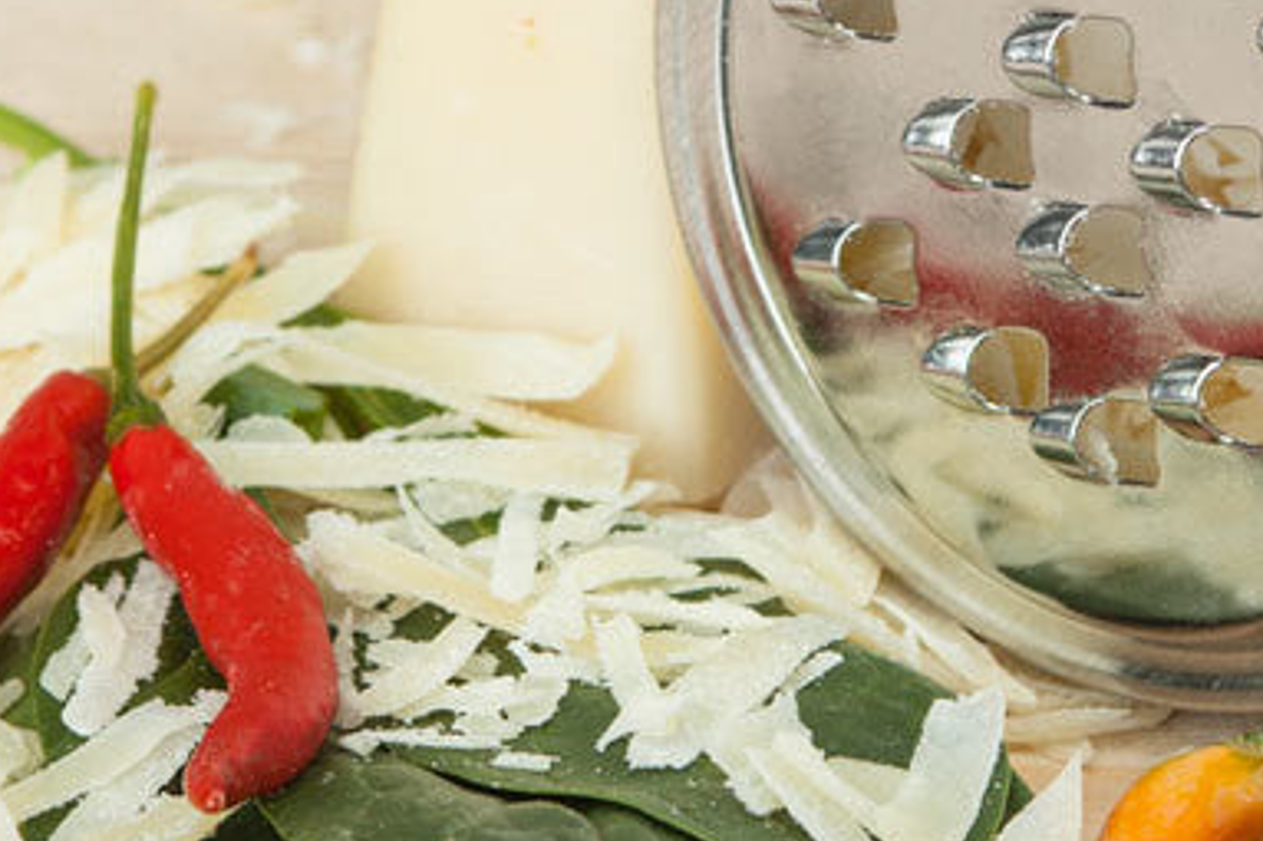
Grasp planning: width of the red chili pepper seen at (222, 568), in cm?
0.9cm
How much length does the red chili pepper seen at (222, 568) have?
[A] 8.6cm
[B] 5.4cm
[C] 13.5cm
B
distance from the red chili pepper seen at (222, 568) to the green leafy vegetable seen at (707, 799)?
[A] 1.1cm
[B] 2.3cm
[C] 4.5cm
C
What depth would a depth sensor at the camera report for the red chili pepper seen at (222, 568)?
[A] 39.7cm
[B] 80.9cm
A
